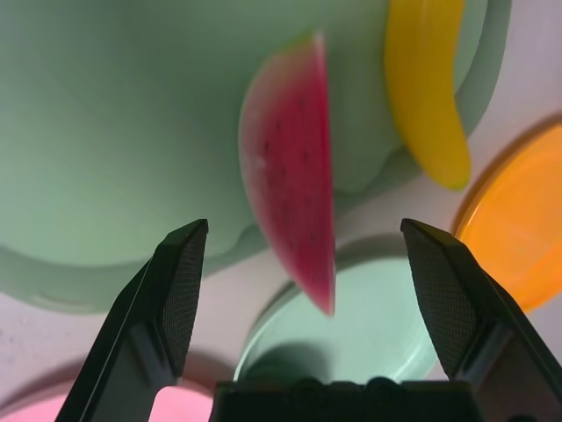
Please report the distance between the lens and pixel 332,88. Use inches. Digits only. 7
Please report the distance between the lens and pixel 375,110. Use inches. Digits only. 8
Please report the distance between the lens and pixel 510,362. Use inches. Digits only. 3
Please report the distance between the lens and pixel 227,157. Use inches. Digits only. 7
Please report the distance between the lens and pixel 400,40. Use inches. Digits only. 7
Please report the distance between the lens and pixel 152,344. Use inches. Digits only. 3
